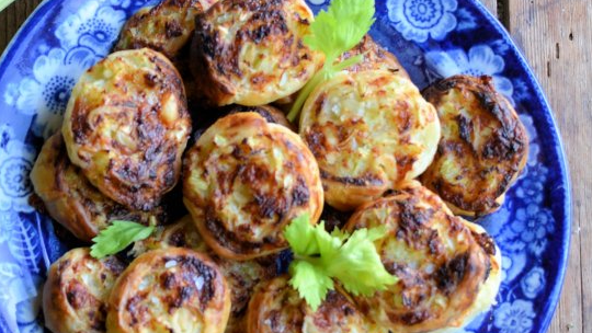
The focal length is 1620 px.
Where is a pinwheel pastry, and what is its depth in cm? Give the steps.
Pixel: (128, 126)
Endpoints: (127, 50), (129, 209)
Size in the image = √((129 − 127)² + (209 − 50)²) = 159 px
True size ≈ 6.4 cm
Depth = focal length × true size ÷ size in the image = 1620 × 6.4 ÷ 159 = 65.2 cm
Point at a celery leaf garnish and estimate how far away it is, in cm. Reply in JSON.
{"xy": [337, 37], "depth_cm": 65.5}
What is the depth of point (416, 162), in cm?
65.2
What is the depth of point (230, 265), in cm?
66.1
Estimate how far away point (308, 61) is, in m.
0.67
